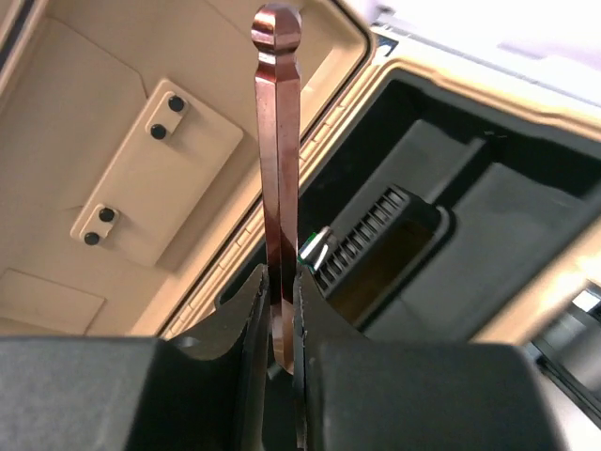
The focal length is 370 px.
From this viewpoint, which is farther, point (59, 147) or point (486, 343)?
point (59, 147)

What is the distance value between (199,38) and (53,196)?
0.597 ft

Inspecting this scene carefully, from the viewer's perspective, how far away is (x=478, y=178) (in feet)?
0.864

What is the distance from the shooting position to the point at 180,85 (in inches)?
11.88

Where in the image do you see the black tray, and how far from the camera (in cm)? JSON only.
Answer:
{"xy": [451, 216], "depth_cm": 26.5}

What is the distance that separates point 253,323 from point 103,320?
393mm

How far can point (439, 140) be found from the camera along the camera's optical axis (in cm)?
30.5

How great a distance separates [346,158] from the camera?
33.2cm

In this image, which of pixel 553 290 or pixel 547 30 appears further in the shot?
pixel 547 30

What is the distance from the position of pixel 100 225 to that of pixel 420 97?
11.80 inches

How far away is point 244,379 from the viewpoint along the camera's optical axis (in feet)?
0.218

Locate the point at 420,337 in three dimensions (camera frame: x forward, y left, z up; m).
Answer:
(0.254, -0.083, -0.074)

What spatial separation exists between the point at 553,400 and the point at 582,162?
0.400 ft

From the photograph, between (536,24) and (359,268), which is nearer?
(359,268)

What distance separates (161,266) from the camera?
39.4 centimetres

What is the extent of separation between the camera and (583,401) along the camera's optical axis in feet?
0.569

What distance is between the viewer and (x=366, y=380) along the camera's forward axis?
31 mm

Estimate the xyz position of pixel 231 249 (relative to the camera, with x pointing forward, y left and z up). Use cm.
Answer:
(37.6, 7.1, -1.9)
